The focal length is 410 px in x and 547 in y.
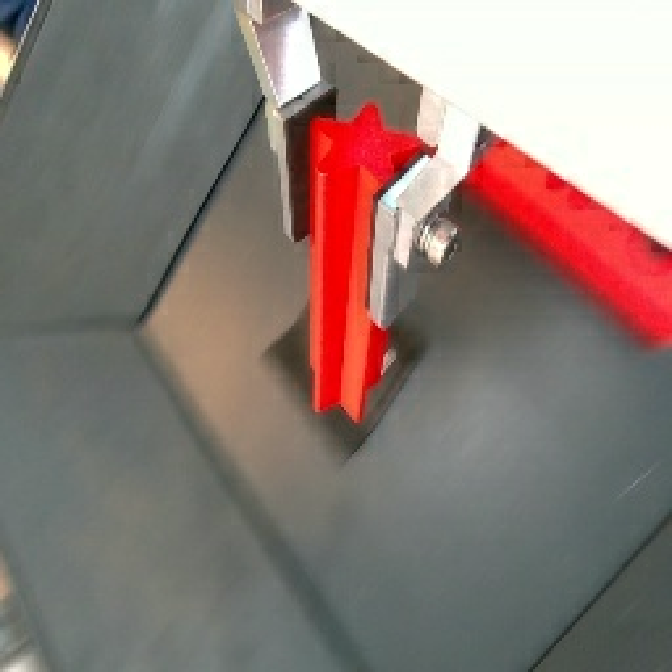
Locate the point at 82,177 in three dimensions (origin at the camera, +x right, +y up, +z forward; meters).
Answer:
(-0.278, 0.135, 0.459)

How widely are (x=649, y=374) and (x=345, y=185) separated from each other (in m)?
0.33

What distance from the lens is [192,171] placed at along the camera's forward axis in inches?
18.92

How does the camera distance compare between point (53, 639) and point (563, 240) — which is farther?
point (53, 639)

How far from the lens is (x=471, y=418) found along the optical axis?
0.38 m

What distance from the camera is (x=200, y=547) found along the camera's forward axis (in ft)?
1.40

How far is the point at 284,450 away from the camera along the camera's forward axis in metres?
0.45

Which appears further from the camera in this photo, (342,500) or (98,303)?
(98,303)

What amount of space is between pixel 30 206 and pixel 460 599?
550mm

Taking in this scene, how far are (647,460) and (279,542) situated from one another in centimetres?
34.7

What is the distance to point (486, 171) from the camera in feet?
1.12

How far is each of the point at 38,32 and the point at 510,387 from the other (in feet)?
1.73

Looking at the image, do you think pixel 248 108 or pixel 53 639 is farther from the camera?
pixel 248 108

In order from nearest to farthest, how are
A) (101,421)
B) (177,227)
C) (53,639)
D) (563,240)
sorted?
(563,240), (53,639), (101,421), (177,227)

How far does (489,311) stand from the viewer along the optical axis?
0.38m

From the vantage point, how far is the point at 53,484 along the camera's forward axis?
427mm

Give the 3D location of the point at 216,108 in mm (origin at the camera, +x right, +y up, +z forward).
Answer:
(-128, 194, 465)

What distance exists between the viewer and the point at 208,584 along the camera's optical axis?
411 mm

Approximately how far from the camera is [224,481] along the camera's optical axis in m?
0.46

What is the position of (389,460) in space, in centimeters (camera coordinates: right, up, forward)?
(6.1, -9.3, 40.7)

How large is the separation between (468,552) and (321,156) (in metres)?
0.34

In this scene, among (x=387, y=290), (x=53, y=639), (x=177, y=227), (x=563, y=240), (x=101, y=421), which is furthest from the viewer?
(x=177, y=227)

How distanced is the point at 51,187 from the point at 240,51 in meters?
0.24
